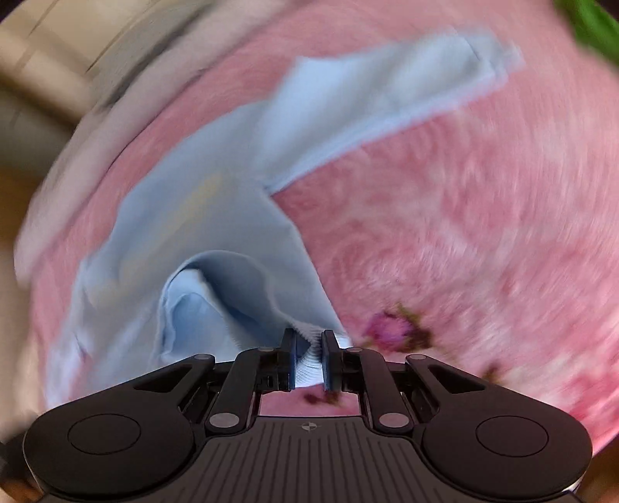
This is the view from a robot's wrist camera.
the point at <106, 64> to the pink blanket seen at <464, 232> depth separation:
34.1 cm.
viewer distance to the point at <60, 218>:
66.7 cm.
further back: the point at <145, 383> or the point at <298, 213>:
The point at <298, 213>.
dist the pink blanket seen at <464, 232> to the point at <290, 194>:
19.4 cm.
